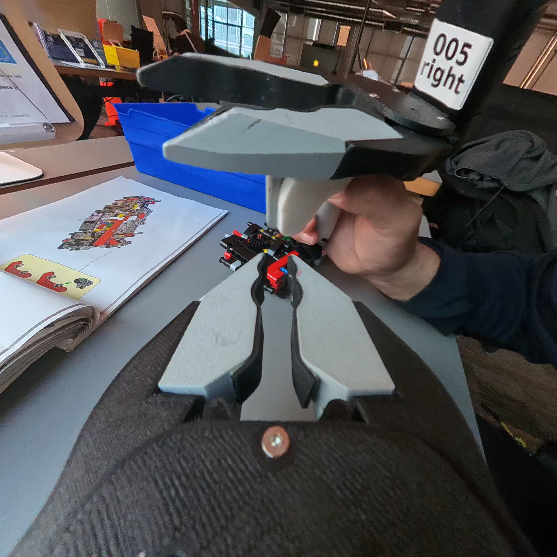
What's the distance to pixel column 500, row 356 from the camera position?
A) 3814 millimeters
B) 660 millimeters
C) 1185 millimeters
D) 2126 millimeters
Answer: C
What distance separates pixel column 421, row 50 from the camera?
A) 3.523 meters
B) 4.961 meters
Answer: B
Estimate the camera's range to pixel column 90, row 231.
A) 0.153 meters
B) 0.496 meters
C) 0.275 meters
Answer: C
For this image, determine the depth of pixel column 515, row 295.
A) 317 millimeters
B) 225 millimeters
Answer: B
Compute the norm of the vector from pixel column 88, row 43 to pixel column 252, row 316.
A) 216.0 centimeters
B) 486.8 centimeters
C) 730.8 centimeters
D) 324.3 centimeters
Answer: A
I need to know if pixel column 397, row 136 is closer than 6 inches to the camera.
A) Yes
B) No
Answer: A
